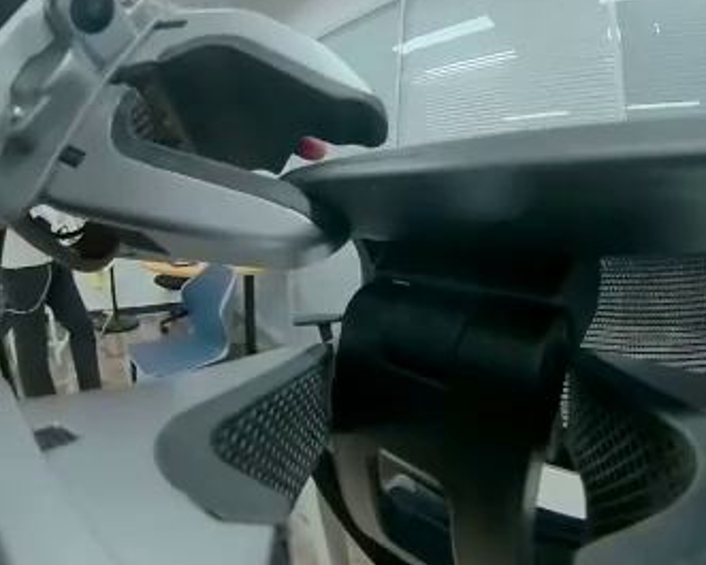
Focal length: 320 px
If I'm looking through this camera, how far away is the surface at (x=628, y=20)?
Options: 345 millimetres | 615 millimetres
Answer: 615 millimetres
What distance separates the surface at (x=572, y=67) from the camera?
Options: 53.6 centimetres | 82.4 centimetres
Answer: 82.4 centimetres
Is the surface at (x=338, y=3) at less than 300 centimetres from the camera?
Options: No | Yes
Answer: Yes
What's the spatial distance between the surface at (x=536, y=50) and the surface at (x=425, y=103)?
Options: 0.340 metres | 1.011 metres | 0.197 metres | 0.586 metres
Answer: 0.586 metres
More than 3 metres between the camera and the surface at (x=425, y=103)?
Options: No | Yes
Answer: No
